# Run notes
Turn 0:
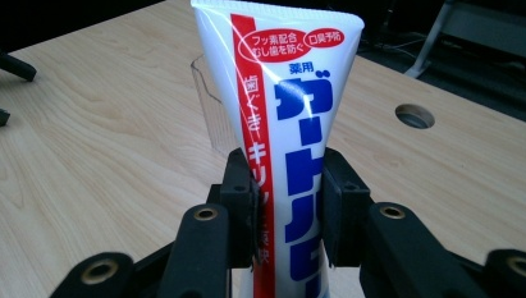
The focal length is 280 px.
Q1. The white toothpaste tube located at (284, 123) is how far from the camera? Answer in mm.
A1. 79mm.

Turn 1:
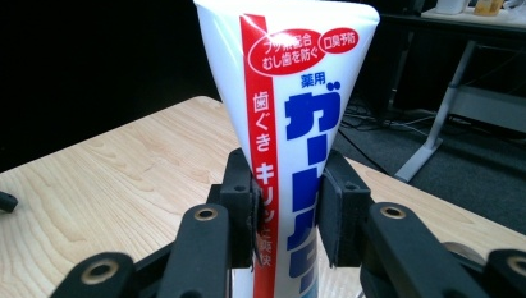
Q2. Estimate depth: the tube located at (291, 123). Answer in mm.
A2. 76mm.

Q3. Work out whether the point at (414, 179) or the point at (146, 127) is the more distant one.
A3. The point at (414, 179).

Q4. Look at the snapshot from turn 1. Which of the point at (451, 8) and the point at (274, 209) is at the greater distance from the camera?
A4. The point at (451, 8).

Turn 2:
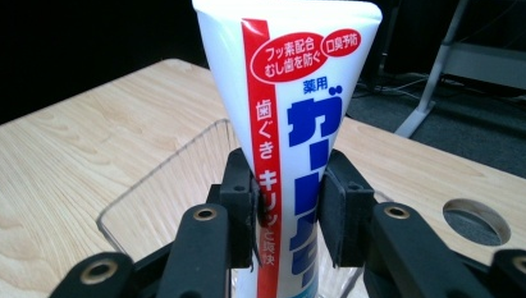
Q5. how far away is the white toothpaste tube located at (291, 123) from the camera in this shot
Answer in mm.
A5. 74mm.

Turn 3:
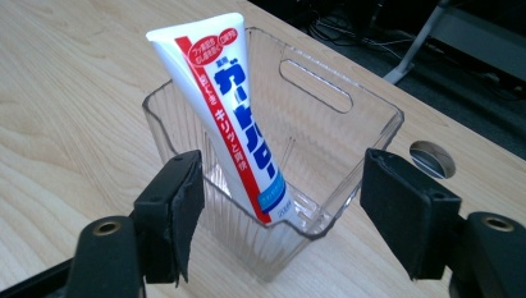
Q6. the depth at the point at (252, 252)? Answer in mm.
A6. 168mm.

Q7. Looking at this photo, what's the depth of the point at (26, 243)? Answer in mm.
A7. 187mm.

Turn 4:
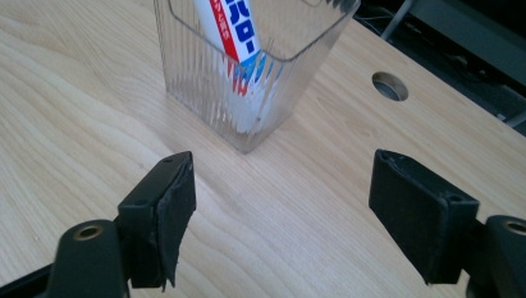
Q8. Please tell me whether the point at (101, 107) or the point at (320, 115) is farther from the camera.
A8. The point at (320, 115).

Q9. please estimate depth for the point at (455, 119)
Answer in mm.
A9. 337mm.

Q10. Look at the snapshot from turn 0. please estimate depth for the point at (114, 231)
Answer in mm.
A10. 250mm.

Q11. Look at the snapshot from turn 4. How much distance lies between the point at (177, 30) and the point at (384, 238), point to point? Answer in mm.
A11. 221mm.

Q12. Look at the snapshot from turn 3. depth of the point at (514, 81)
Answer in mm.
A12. 1544mm.

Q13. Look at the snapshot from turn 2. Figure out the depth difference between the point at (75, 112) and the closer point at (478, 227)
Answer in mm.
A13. 154mm.

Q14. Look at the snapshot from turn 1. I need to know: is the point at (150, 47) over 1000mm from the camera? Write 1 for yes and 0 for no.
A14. 0

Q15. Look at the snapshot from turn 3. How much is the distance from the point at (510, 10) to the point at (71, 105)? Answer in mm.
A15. 1641mm.

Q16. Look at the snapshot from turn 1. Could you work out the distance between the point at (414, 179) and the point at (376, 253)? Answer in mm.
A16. 1435mm.

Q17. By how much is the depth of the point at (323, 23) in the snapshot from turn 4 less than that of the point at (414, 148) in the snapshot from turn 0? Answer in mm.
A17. 113mm.

